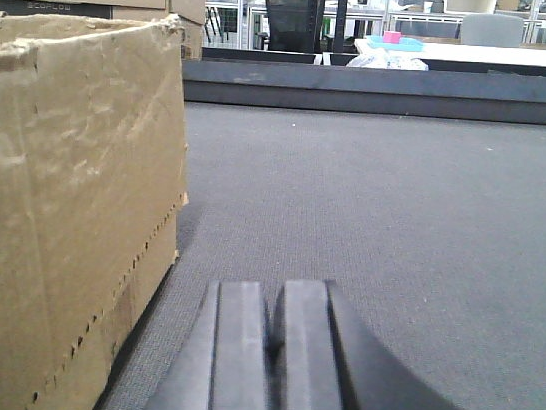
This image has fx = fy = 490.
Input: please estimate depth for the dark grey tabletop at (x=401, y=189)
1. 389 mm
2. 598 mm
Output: 2
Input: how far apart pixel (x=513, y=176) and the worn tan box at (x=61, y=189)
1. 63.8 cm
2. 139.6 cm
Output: 1
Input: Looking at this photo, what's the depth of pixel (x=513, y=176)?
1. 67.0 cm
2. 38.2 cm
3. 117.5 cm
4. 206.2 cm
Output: 1
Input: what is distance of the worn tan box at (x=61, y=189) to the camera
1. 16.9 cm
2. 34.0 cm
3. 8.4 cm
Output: 1
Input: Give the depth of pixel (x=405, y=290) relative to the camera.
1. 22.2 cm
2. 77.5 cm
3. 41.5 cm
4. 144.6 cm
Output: 3
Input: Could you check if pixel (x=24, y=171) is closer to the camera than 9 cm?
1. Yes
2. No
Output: 2
